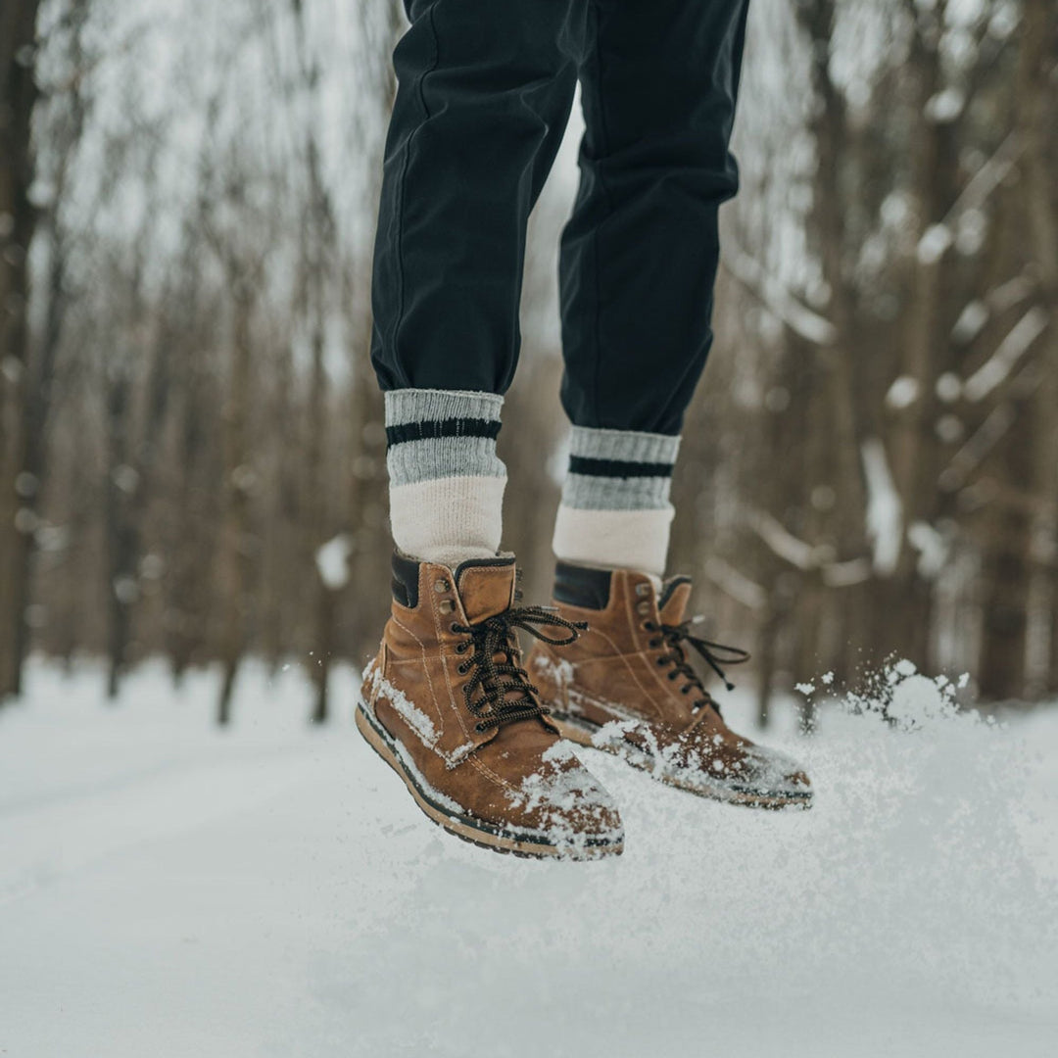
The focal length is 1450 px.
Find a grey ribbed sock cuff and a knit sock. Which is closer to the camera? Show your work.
Grey ribbed sock cuff: at (619, 470), depth ≈ 148.2 cm
Knit sock: at (445, 474), depth ≈ 128.6 cm
Compare the depths: 128.6 < 148.2
Closer: knit sock
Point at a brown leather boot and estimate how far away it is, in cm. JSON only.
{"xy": [478, 716], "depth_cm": 126.8}
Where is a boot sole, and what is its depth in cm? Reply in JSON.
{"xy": [468, 821], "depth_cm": 121.1}
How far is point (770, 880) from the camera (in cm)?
125.3
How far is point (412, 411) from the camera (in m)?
1.28
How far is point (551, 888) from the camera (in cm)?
121.6
